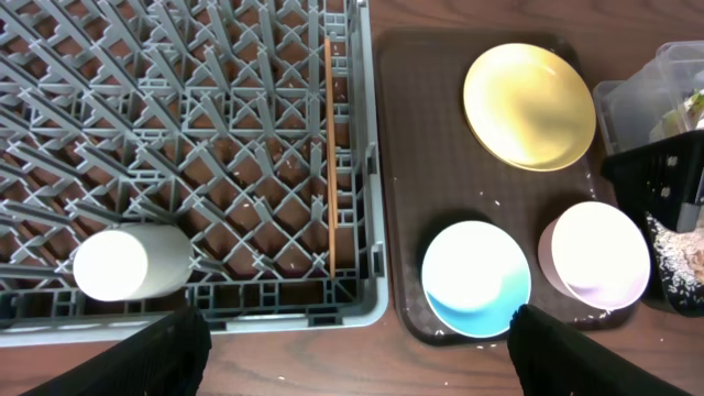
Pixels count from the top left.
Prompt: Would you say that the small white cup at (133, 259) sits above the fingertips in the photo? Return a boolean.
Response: True

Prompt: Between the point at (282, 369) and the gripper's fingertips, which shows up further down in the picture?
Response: The point at (282, 369)

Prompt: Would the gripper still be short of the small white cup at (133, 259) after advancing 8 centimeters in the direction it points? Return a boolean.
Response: True

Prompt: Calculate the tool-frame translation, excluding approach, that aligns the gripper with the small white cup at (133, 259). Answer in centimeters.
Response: 18.1 centimeters to the left, then 10.0 centimeters down

